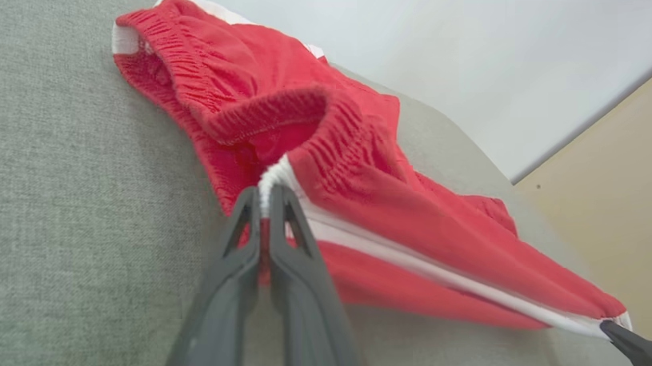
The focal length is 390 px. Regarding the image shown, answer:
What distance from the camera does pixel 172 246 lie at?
14.9 cm

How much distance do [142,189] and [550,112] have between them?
1.283 metres

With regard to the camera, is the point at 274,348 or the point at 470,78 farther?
the point at 470,78

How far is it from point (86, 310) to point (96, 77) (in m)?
0.118

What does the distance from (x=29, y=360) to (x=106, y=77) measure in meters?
0.136

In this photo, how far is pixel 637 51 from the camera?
109.4 cm

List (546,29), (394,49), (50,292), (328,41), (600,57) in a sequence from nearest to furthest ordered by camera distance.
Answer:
(50,292) < (328,41) < (394,49) < (546,29) < (600,57)

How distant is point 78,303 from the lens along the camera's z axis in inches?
4.49

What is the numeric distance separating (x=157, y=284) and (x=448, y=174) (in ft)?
1.102

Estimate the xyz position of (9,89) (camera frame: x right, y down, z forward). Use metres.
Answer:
(-0.131, -0.039, 0.139)

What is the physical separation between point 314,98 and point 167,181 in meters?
0.080

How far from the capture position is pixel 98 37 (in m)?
0.199

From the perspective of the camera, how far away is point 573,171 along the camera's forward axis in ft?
4.115

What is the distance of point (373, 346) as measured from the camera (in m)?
0.194

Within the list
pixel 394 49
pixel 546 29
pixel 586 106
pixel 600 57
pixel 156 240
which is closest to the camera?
pixel 156 240

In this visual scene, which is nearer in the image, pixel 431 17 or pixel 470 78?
pixel 431 17

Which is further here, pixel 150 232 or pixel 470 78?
pixel 470 78

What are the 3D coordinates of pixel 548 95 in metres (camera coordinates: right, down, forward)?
(0.587, -0.236, 1.124)

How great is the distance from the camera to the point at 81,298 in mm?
115

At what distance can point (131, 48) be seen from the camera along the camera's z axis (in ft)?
0.609

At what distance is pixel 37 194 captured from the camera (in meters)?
0.123

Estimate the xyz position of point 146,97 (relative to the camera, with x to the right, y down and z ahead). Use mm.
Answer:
(-93, -45, 189)

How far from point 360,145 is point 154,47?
11.0 centimetres
